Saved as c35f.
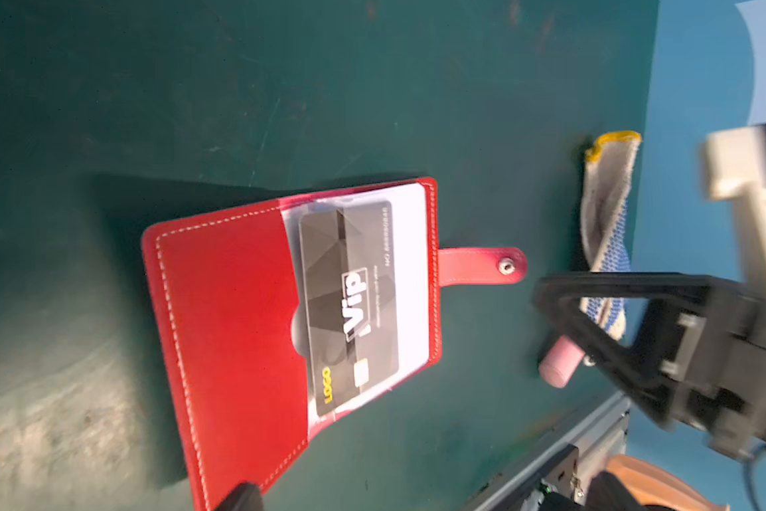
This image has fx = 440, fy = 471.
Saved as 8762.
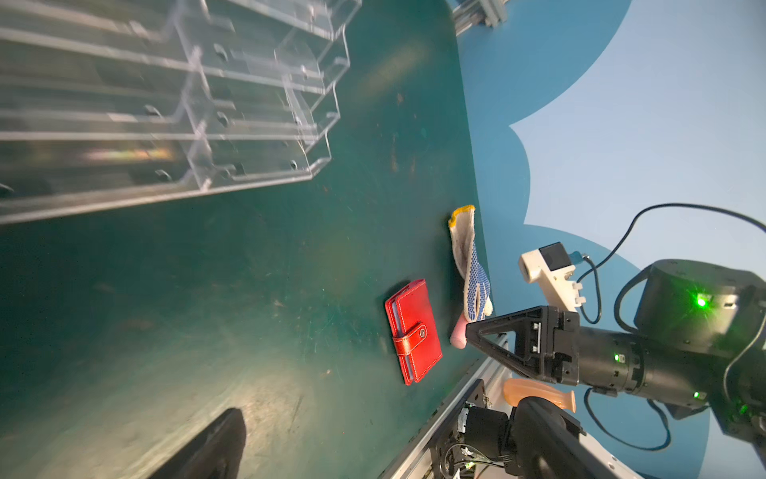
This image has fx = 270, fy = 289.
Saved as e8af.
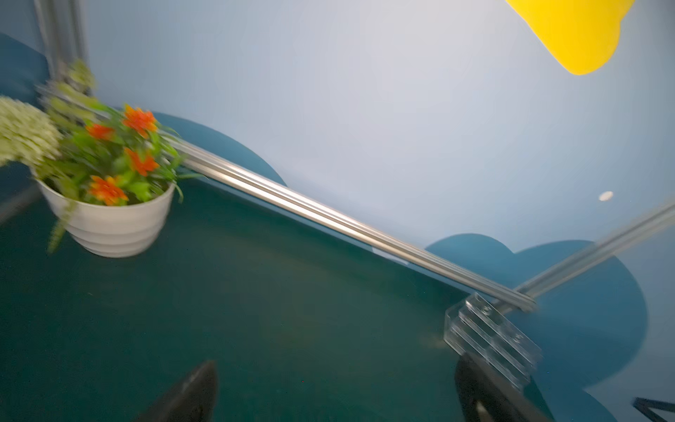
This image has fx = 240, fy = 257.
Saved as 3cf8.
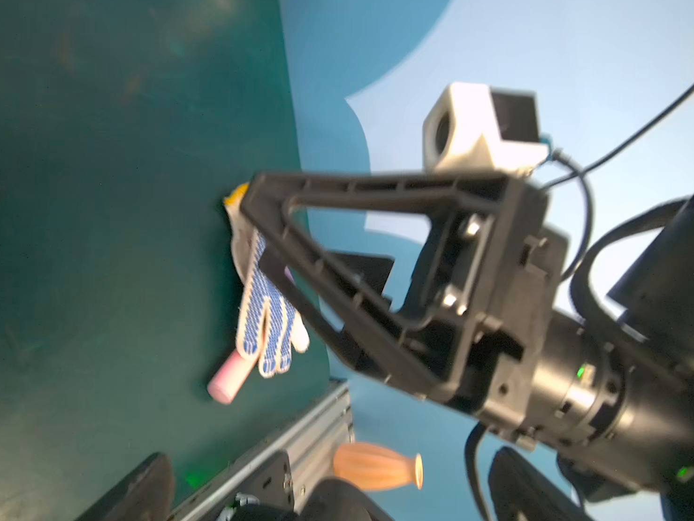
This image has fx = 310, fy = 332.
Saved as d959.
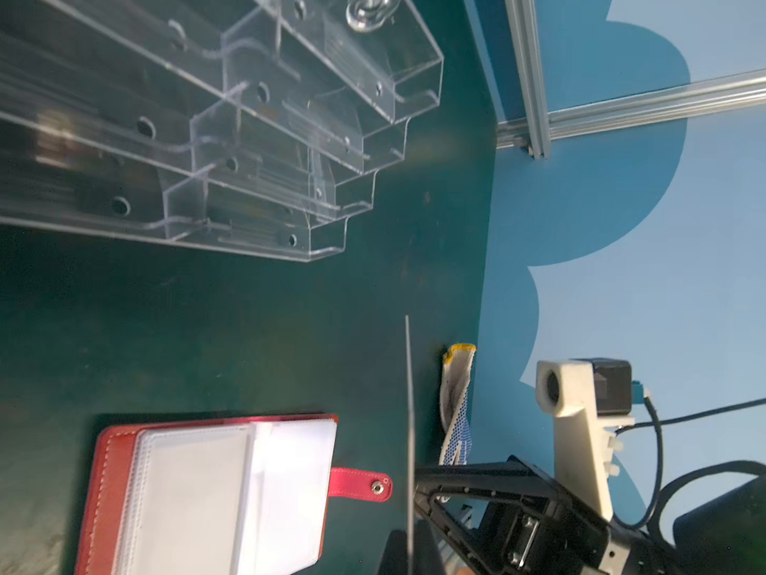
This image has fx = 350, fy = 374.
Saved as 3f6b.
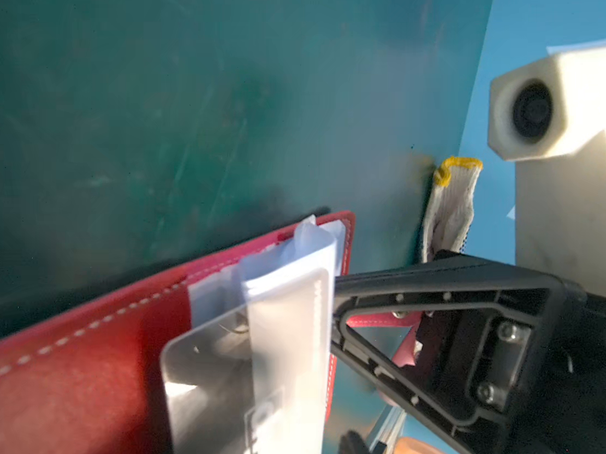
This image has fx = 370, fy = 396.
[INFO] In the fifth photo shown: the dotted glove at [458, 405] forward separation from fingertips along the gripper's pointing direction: 30.7 cm
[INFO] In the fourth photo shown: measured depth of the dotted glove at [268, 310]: 32.8 cm
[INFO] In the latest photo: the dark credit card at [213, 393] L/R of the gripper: Left
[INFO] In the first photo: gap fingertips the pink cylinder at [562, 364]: 31.5 cm
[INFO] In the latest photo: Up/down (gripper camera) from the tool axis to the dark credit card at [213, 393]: Up
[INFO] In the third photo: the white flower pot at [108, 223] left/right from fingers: Left: 25.6 cm
